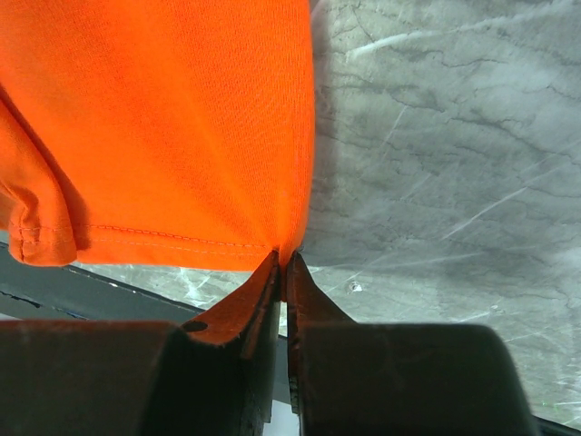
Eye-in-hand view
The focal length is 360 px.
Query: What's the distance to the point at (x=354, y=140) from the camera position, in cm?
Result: roughly 10.4 centimeters
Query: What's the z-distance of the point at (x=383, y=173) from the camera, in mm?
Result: roughly 110 millimeters
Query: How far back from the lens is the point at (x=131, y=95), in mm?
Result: roughly 110 millimeters
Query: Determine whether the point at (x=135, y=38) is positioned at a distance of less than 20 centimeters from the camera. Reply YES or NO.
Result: YES
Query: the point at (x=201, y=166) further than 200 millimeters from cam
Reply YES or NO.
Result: NO
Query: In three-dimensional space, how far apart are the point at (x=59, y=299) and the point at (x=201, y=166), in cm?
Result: roughly 19.1 centimeters
